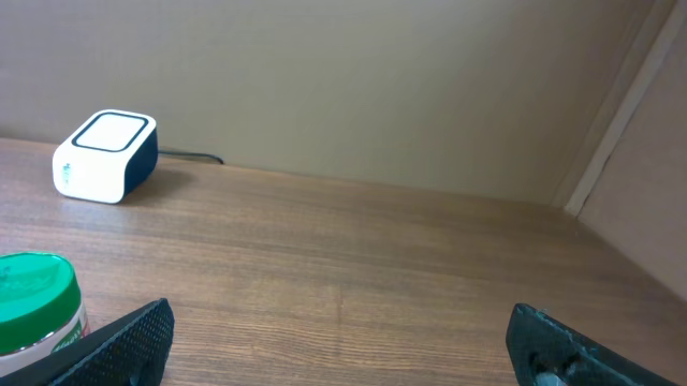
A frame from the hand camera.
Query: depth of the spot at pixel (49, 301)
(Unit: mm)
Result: about 204 mm
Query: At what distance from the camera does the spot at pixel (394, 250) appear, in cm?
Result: about 46.7 cm
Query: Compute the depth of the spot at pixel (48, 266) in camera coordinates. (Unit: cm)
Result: about 22.7 cm
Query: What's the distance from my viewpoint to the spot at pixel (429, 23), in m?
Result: about 0.546 m
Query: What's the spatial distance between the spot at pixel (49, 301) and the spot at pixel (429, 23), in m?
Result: about 0.570 m
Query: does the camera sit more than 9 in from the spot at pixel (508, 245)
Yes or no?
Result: yes
